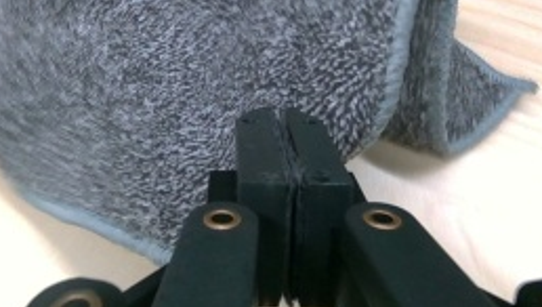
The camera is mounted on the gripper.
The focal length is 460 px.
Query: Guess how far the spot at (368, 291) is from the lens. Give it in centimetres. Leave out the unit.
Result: 6.5
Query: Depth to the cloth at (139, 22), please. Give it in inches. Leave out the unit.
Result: 7.5
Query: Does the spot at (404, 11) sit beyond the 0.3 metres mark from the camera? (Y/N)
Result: N
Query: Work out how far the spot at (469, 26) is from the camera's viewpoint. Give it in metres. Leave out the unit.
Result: 0.213
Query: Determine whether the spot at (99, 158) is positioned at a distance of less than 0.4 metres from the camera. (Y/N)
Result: Y
